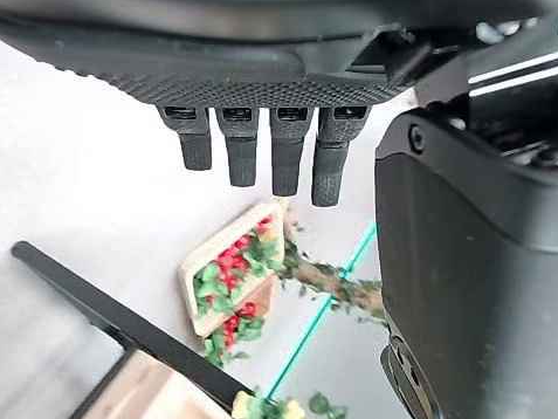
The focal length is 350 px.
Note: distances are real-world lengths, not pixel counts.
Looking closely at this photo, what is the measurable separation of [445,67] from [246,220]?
48.16 inches

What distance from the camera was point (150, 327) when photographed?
0.52 meters

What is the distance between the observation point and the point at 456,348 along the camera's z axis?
0.08 meters

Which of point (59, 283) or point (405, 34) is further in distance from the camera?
point (59, 283)

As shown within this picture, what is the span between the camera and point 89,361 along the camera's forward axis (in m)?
0.87

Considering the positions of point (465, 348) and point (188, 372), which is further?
point (188, 372)

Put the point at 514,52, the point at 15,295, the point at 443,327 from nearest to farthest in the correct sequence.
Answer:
the point at 514,52 < the point at 443,327 < the point at 15,295

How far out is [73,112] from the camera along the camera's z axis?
63.0cm

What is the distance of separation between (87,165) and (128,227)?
0.20 metres

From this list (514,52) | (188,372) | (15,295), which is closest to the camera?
(514,52)

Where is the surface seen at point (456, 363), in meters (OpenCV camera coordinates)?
(0.038, 0.033, 0.078)

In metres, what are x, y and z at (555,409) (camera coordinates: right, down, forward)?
(0.056, 0.040, 0.075)

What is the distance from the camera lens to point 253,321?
1490 mm

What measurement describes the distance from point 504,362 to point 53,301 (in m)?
0.84

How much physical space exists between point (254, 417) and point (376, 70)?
43.6 cm

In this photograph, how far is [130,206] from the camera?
32.23 inches

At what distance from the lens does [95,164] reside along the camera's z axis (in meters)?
0.70

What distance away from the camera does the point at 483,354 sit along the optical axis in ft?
0.23

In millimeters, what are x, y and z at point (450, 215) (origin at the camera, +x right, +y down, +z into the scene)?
(31, 1, 68)

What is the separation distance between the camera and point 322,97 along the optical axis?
0.09 meters

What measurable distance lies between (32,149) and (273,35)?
67.7 cm

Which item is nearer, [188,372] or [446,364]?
[446,364]

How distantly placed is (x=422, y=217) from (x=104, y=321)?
55.0cm
